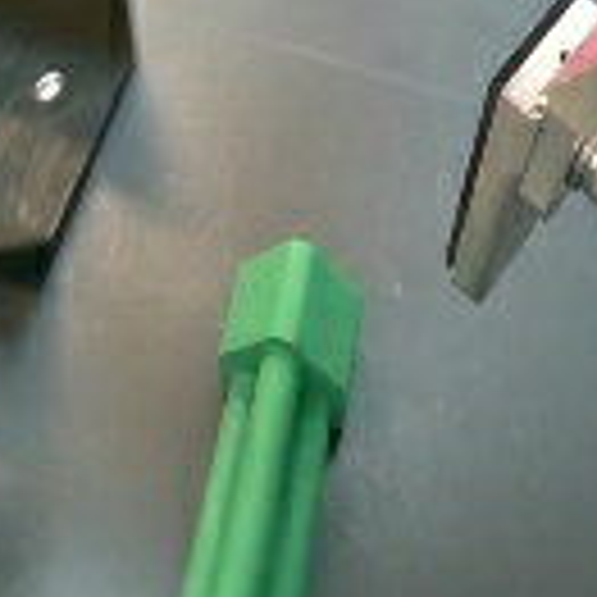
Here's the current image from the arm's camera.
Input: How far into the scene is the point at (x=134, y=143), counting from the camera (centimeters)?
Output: Maybe 27.0 centimeters.
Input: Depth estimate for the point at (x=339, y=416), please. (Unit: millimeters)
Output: I'd say 218 millimeters.
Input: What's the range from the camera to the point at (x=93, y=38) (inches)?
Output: Estimated at 10.8 inches.
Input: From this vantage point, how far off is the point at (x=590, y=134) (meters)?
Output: Depth: 0.103 meters.
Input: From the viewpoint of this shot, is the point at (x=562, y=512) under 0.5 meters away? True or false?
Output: True.
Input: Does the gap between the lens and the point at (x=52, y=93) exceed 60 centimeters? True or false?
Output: False.
